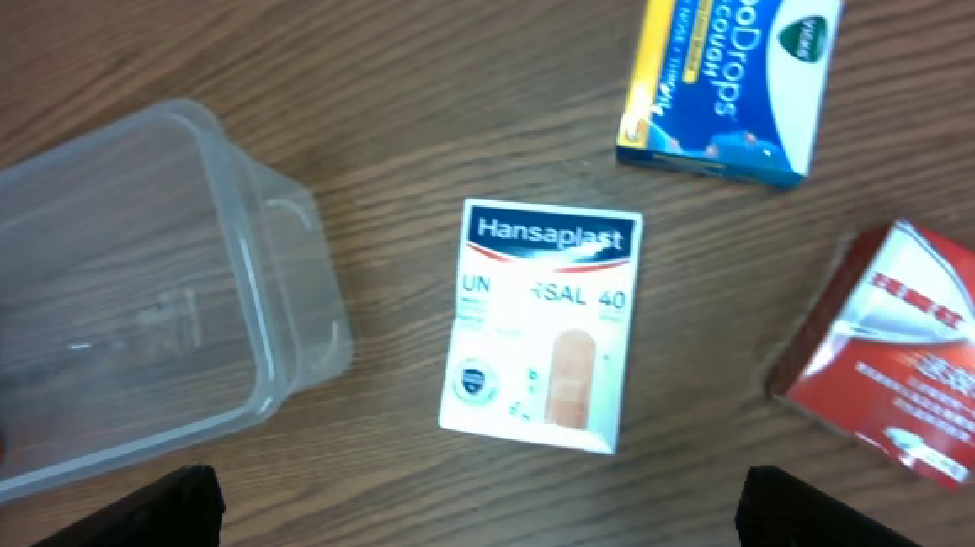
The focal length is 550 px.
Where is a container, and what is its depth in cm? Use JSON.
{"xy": [137, 273], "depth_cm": 33.2}
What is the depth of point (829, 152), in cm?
25.3
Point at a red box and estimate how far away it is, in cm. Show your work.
Location: (898, 361)
Edges: (863, 440), (964, 249)
Apparent size = √((964 - 863)² + (440 - 249)²) = 216 px
Real size ≈ 8.5 cm
Distance = focal length × real size / apparent size = 550 × 8.5 / 216 = 21.6 cm
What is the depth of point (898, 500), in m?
0.243
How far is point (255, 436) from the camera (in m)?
0.312
